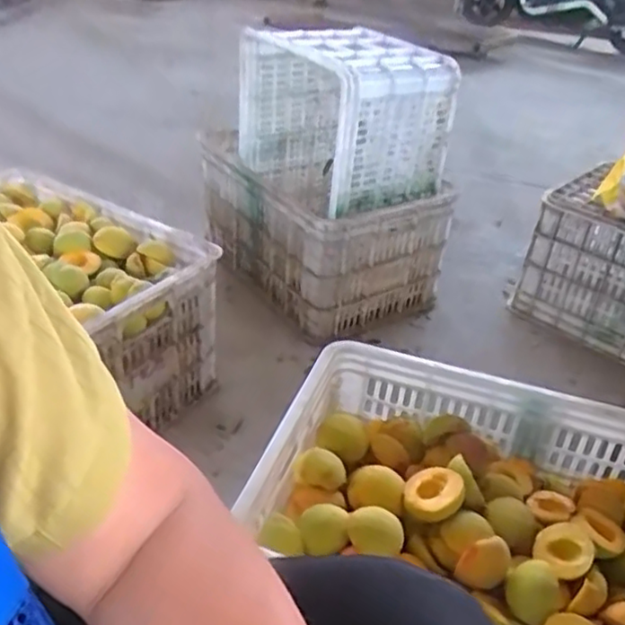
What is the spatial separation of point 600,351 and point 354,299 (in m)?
0.543

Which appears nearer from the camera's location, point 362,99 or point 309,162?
point 362,99

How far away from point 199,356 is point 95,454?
85.5 centimetres

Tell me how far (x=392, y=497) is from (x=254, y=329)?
2.449 ft

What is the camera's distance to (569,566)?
671mm

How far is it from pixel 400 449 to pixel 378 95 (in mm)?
680

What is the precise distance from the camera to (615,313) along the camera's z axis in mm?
1356

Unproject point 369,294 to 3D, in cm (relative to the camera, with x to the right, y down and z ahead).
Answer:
(11.8, -3.8, 134.6)

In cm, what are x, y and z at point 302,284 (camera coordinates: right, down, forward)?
(-2.1, -5.7, 131.7)

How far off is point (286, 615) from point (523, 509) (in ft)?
1.653

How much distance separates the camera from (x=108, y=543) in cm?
33.2

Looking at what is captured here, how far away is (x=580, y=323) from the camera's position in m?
1.422

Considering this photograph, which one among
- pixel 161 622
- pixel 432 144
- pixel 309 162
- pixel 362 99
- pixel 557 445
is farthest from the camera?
pixel 309 162

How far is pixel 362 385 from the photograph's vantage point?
0.890m

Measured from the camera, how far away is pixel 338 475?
2.425 feet

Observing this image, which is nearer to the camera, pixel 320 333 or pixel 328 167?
pixel 320 333

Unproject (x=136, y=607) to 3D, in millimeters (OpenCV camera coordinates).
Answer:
(-87, 146, 324)

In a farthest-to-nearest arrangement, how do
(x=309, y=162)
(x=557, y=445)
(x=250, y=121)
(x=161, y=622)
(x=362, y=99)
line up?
(x=309, y=162) > (x=250, y=121) > (x=362, y=99) > (x=557, y=445) > (x=161, y=622)

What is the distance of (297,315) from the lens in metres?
1.380

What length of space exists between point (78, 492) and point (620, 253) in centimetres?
130.8

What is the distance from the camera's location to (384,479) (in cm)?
74.6

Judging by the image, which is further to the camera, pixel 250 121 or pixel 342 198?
pixel 250 121

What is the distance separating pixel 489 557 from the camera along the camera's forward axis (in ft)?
2.178
